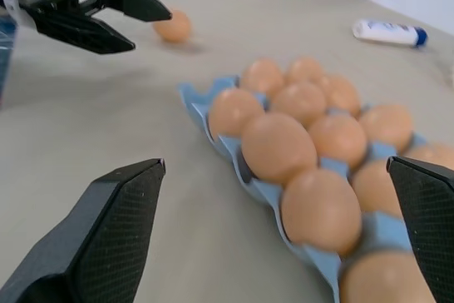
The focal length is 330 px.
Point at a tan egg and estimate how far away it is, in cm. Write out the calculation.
Location: (320, 210)
Opposite edges: (281, 199), (361, 218)
Size in pixels = √((361 - 281)² + (218 - 199)²) = 82 px
Actual size ≈ 4.3 cm
Distance from the camera = focal length · actual size / size in pixels = 330 · 4.3 / 82 = 17.3 cm
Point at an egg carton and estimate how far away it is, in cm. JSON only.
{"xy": [385, 232], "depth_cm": 17.0}
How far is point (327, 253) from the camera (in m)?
0.158
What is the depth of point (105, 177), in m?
0.078
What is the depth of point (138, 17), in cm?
34.0
